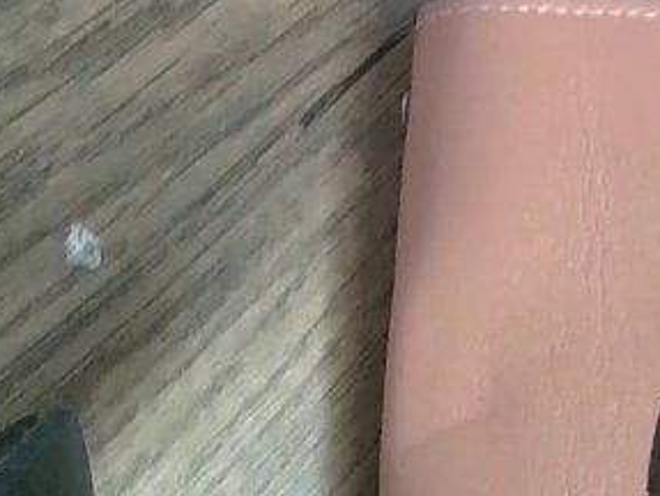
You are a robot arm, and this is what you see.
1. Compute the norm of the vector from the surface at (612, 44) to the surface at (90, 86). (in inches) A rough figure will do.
~3 inches
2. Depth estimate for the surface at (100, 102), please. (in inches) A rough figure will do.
Approximately 5 inches.
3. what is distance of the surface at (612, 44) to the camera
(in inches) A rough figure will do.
That's 5 inches.
